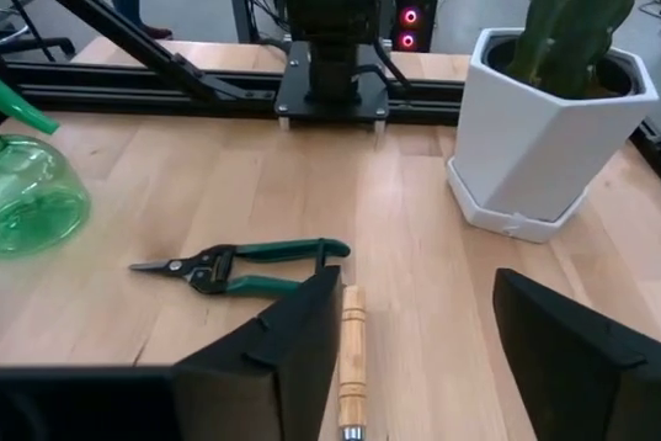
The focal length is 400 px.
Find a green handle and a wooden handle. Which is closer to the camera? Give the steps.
Green handle: pixel (283, 250), depth: about 31.6 cm
Wooden handle: pixel (352, 325), depth: about 27.1 cm
Comparison: 27.1 < 31.6
Closer: wooden handle
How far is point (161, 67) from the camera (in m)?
0.409
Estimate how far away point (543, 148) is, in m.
0.282
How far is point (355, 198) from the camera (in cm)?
37.8
